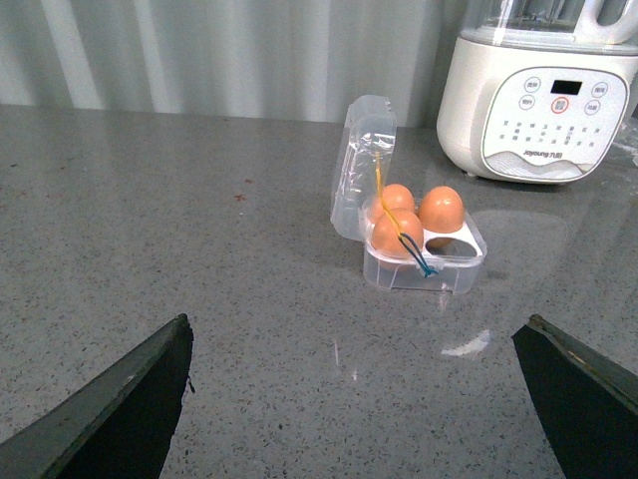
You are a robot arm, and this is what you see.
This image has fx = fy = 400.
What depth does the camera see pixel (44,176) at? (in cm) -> 49.1 cm.
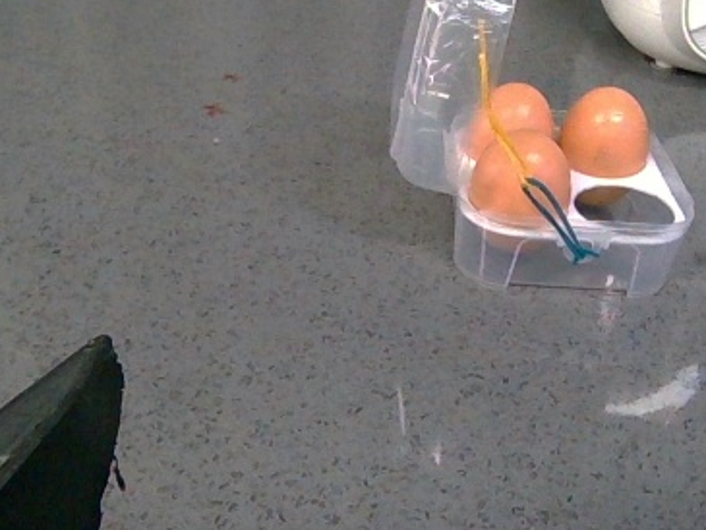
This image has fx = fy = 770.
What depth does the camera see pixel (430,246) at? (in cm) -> 35.3 cm.
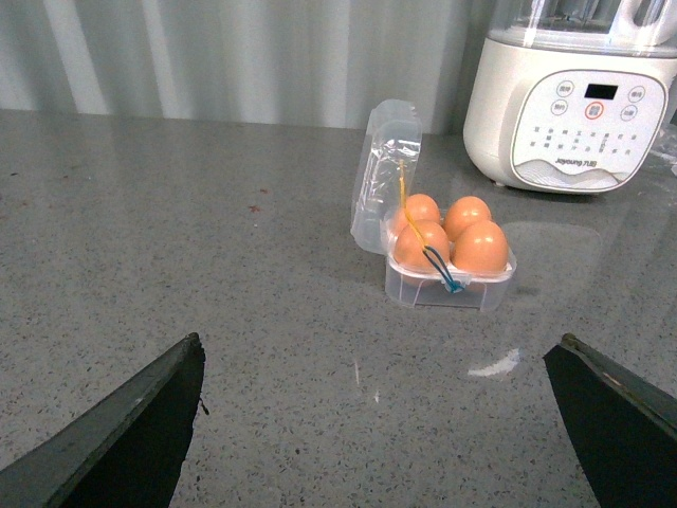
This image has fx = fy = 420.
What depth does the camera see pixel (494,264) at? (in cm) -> 31.3 cm.
